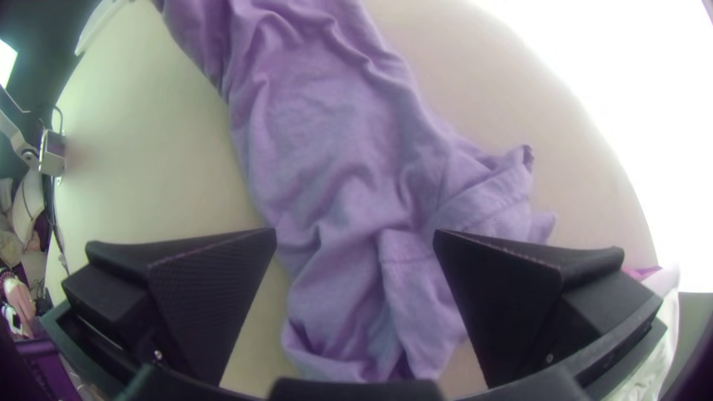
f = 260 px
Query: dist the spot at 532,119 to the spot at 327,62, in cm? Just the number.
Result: 19.5
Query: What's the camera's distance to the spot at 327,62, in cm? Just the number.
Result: 18.8
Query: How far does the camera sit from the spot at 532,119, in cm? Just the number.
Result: 19.9
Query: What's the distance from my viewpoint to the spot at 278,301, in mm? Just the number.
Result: 179
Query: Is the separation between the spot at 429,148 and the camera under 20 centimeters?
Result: Yes
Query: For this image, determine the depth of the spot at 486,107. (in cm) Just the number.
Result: 20.4
